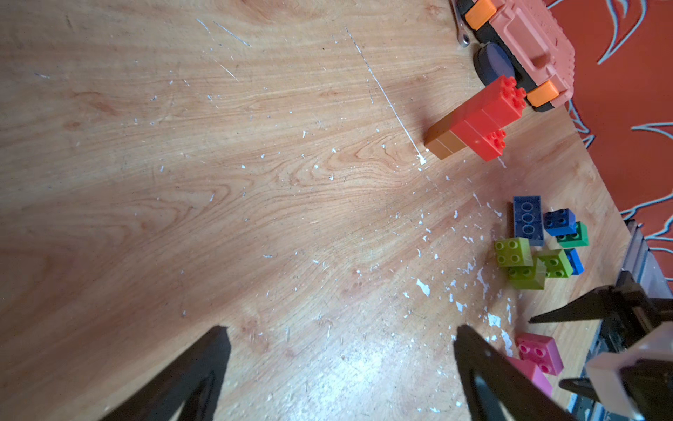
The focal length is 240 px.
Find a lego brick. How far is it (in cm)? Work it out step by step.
Position in the image: (513, 251)
Edges: (513, 238), (514, 266)
Size in the image = √((514 - 513)² + (266 - 238)²) = 28 px
Actual size ≈ 3.2 cm
Depth = focal length · actual size / size in the image = 240 · 3.2 / 28 = 27.4 cm
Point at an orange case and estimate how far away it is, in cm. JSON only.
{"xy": [528, 40], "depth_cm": 42.6}
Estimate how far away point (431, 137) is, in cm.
29.5
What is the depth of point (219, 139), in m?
0.189
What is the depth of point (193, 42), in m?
0.198
